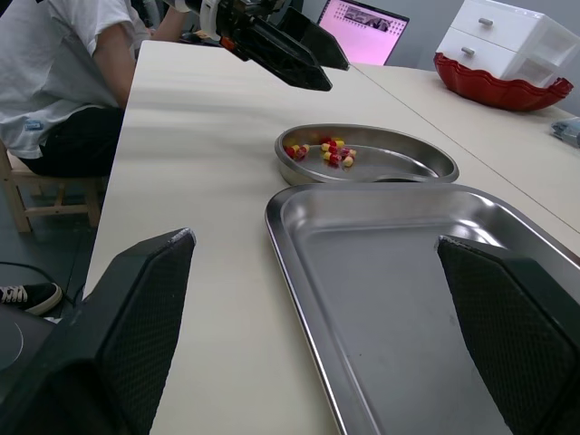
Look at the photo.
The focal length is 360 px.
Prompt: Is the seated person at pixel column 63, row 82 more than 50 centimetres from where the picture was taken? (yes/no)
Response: Yes

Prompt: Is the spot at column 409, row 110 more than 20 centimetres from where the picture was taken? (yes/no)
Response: Yes

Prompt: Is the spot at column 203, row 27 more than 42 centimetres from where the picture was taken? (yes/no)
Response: No

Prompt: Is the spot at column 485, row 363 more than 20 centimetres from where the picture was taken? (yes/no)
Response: No

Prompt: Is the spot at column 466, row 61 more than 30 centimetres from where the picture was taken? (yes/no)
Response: Yes

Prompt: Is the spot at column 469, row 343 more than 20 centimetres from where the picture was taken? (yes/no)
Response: No

